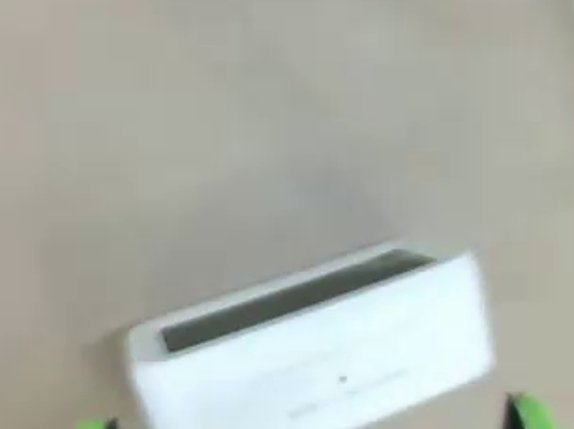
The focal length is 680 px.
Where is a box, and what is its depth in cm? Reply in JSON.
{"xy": [312, 358], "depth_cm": 23.3}
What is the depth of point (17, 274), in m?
0.280
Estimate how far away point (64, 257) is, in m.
0.284
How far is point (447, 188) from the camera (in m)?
0.322
